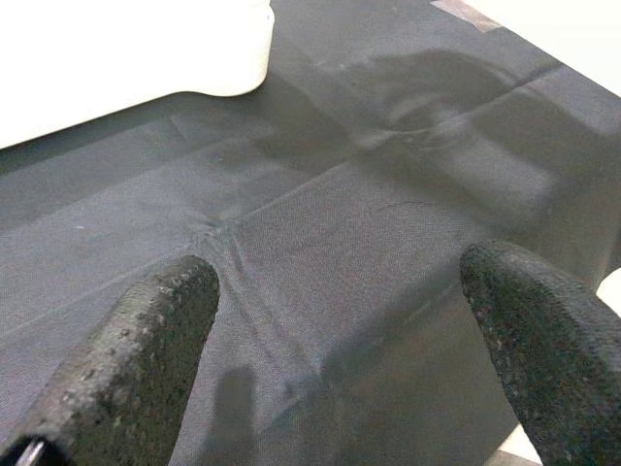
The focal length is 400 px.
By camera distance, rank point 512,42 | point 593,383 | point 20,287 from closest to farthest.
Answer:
1. point 593,383
2. point 20,287
3. point 512,42

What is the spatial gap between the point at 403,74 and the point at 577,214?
0.530 ft

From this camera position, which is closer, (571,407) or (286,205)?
(571,407)

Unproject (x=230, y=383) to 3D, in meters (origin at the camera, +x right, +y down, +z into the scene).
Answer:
(-0.034, 0.061, 0.161)

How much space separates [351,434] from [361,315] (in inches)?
2.00

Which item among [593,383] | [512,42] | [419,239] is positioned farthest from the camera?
[512,42]

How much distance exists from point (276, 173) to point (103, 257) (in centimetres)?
10.1

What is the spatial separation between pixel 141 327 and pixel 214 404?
0.344ft

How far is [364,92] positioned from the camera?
295mm

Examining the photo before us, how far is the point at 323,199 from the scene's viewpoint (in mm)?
225

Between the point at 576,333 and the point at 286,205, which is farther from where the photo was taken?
the point at 286,205

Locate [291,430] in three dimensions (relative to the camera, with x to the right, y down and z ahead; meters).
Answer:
(-0.009, 0.079, 0.157)

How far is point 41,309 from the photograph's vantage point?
0.165 meters

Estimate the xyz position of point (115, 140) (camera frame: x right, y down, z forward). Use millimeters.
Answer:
(-114, -53, 228)

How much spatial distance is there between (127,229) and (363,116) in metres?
0.173

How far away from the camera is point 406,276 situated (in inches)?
7.97

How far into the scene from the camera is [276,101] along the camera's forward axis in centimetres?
27.2

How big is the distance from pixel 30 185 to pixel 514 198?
27.3cm

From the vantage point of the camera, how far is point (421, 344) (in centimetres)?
18.9

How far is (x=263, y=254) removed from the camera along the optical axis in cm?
19.8

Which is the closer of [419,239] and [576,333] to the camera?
[576,333]

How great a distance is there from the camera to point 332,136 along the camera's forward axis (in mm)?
260

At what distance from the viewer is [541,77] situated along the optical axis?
0.337 metres
